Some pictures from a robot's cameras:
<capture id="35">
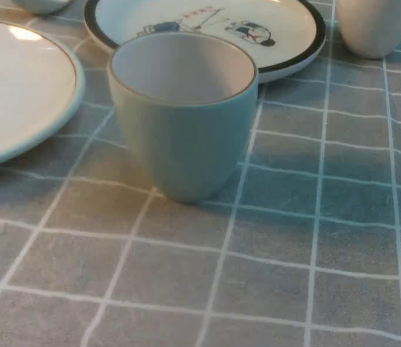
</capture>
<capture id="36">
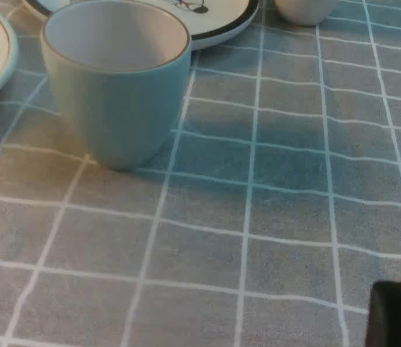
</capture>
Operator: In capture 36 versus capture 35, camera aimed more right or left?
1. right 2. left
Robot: 1
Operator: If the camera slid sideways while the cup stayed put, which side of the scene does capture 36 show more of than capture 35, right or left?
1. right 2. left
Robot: 1
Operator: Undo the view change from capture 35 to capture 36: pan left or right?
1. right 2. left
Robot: 2
